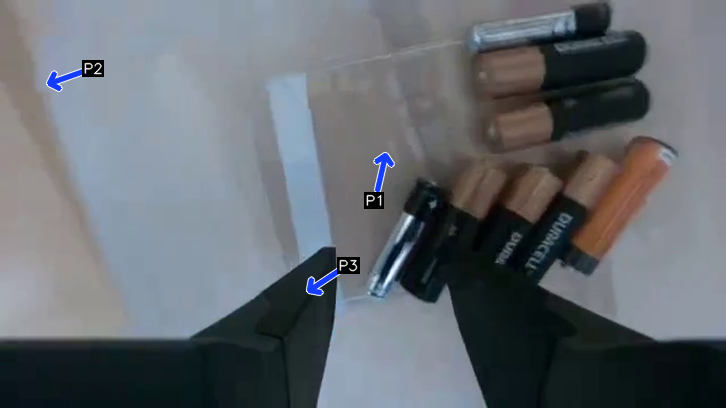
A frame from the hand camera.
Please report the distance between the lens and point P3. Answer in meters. Maybe 0.076 m.
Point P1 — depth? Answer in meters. Approximately 0.123 m.
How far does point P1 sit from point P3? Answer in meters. My estimate is 0.061 m.
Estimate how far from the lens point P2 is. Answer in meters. Depth: 0.111 m.
